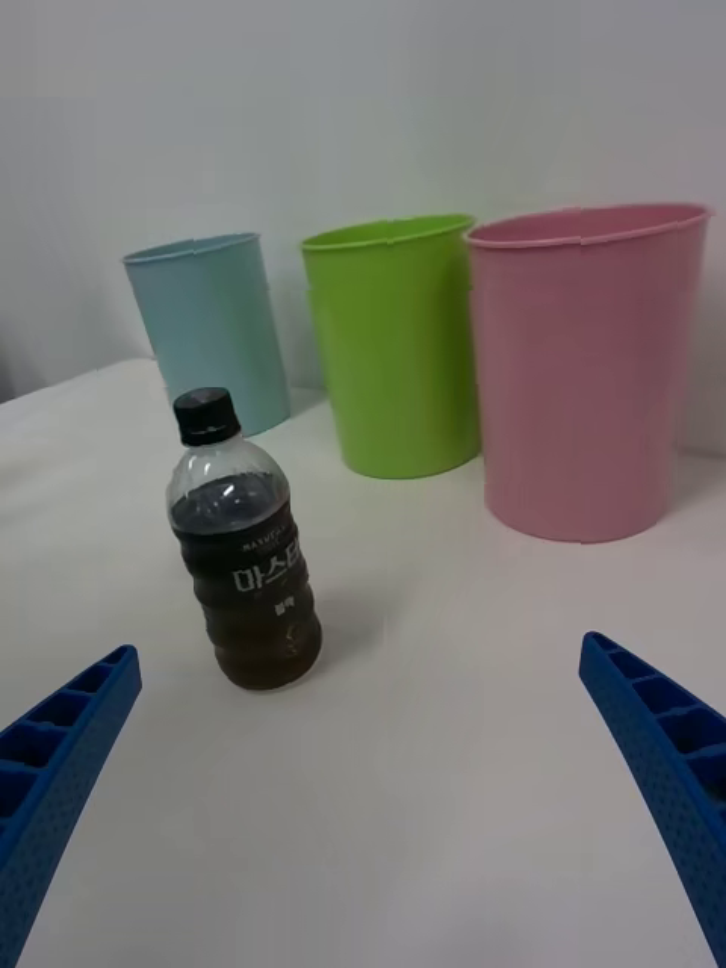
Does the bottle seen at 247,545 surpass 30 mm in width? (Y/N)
Y
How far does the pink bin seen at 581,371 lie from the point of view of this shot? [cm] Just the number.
39.5
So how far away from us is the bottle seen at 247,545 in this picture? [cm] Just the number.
31.5
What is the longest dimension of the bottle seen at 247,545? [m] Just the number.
0.184
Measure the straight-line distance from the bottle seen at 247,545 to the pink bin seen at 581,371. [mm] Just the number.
247
